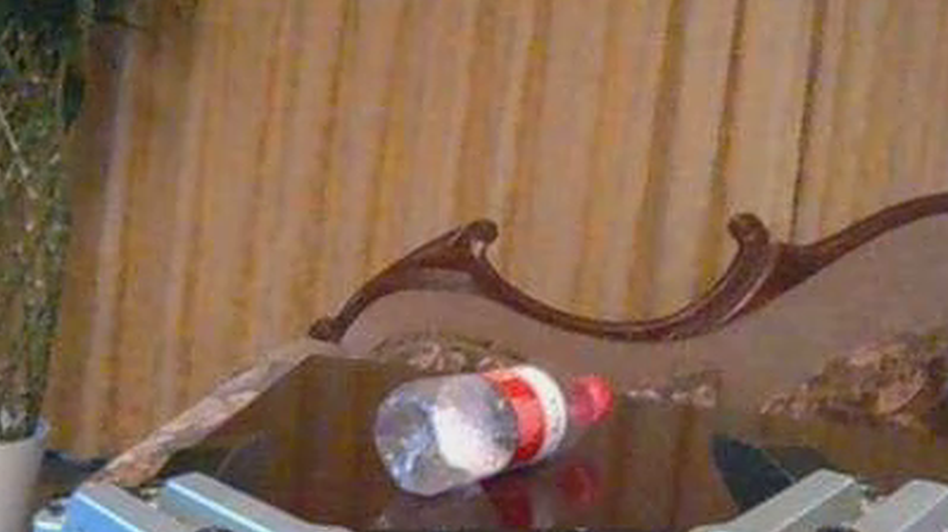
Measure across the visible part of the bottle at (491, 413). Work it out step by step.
Real span: about 5.9 cm
Opposite edges: (479, 373), (508, 466)
Apparent span = sqrt((508 - 479)^2 + (466 - 373)^2) = 97 px
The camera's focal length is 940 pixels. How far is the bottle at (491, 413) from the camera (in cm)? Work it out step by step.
Depth = focal length * real span / apparent span = 940 * 5.9 / 97 = 57.2 cm
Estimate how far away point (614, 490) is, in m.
0.569
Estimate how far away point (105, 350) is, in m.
2.560
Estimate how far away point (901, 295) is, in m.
1.873
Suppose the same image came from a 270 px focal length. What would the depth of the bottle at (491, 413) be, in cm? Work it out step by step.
Depth = focal length * real span / apparent span = 270 * 5.9 / 97 = 16.4 cm
